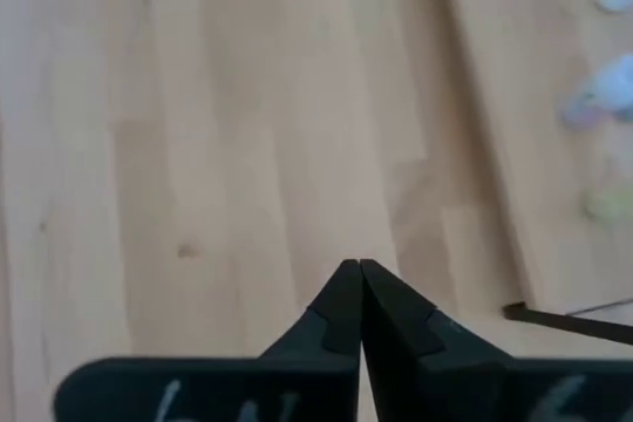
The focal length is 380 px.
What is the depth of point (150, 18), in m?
0.355
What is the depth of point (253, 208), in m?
0.336
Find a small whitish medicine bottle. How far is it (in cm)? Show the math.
Position in the image: (627, 81)
Endpoints: (600, 72), (622, 109)
Size in the image = √((622 − 600)² + (109 − 72)²) = 43 px
Physical size ≈ 3.2 cm
Depth = focal length × physical size ÷ size in the image = 380 × 3.2 ÷ 43 = 28.3 cm
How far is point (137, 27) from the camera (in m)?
0.353
